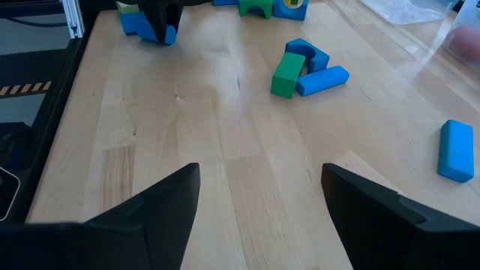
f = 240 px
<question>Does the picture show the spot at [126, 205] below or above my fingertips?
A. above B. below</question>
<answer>B</answer>
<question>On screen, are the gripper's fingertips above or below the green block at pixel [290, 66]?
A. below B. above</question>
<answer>A</answer>
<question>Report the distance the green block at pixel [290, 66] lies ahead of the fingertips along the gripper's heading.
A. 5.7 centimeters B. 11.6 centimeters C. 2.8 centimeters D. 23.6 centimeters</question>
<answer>D</answer>
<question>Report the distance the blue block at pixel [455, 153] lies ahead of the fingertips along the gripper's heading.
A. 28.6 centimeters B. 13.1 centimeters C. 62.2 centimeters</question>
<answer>B</answer>
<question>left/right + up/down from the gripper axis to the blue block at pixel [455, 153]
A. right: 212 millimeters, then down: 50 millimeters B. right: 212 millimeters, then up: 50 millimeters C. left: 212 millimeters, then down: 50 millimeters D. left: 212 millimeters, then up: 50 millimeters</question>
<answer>A</answer>
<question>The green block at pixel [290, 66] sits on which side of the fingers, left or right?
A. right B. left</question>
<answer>A</answer>
